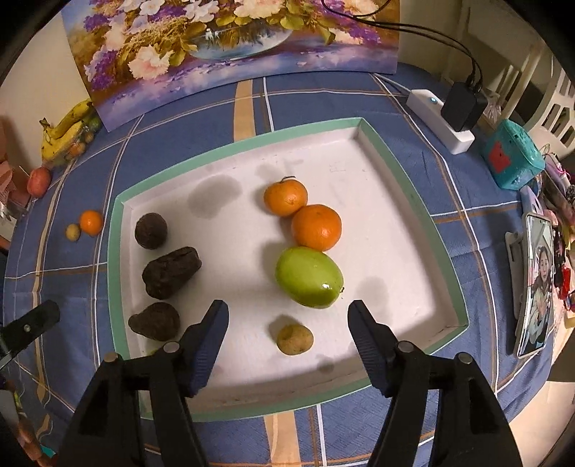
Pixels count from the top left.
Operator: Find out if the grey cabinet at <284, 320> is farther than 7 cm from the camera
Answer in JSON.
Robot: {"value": null}
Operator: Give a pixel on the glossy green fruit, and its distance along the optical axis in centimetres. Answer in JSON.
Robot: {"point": [309, 277], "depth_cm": 14}
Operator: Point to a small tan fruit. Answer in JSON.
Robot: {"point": [295, 338]}
